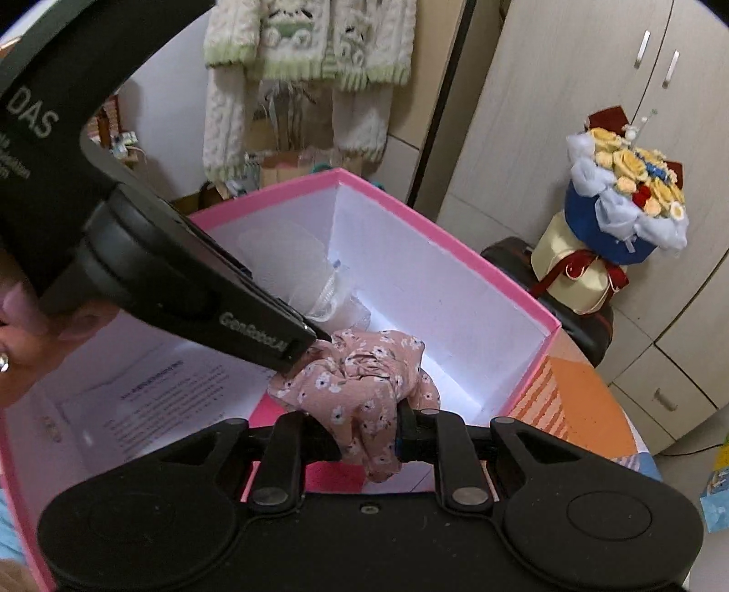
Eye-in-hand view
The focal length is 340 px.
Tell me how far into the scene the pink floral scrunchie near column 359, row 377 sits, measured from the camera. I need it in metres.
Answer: 0.108
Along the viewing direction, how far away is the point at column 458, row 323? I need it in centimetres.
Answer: 24.7
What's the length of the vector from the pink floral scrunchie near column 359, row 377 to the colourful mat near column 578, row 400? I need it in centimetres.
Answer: 30.7
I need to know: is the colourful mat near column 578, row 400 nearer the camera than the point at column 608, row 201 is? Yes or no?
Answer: Yes.
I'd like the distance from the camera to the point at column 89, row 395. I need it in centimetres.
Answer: 19.6
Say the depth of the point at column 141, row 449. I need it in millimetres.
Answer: 189
